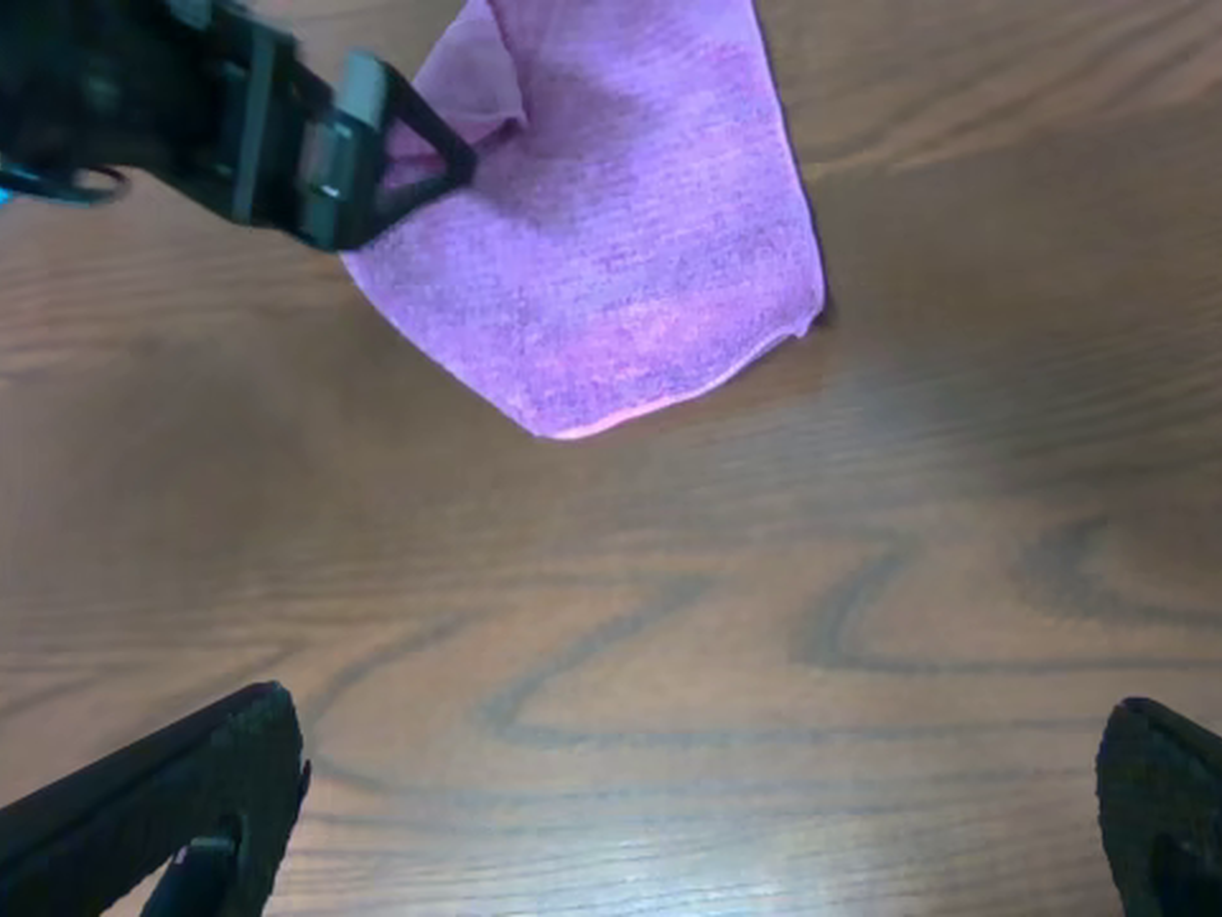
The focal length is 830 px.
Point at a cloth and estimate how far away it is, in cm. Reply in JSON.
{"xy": [602, 278], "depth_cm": 40.2}
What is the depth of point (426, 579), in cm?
38.0
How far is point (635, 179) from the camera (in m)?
0.418
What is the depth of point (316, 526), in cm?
40.3
